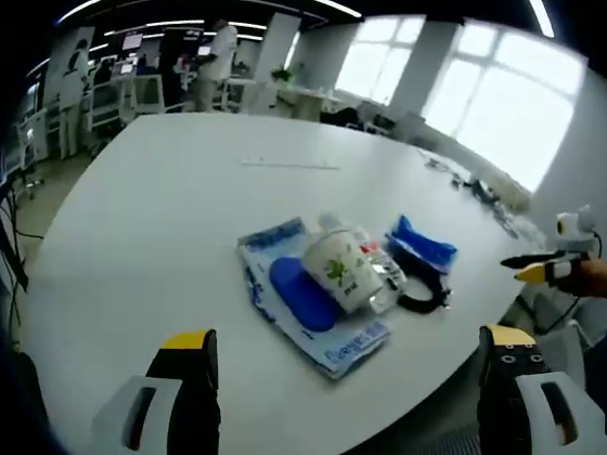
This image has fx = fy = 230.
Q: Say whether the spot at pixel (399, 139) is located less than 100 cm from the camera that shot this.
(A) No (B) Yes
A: A
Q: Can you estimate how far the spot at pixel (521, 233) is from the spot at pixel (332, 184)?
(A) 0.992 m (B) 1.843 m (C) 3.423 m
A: A
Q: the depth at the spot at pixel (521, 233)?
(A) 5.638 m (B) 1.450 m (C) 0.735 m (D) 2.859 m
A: C
